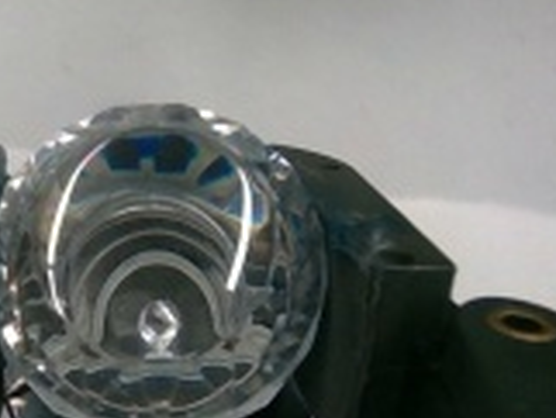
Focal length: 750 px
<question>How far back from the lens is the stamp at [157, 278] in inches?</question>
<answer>Seen from the camera, the stamp at [157, 278] lies at a depth of 3.9 inches.</answer>
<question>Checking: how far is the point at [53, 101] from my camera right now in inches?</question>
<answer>The depth of the point at [53, 101] is 6.9 inches.</answer>
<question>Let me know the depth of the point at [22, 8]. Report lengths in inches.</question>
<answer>The point at [22, 8] is at a depth of 7.4 inches.</answer>
